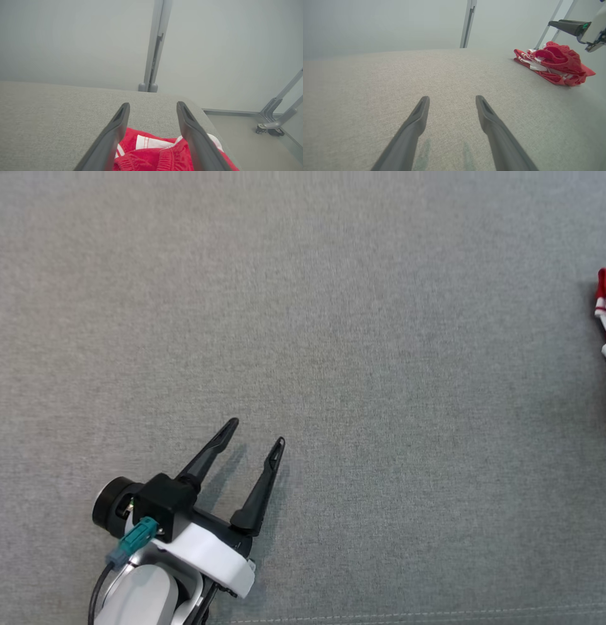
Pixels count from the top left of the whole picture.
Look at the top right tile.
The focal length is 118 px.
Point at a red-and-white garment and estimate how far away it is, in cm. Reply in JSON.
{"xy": [558, 59], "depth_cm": 30.5}
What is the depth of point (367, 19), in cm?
48.4
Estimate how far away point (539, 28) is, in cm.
115.9
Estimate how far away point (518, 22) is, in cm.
95.8
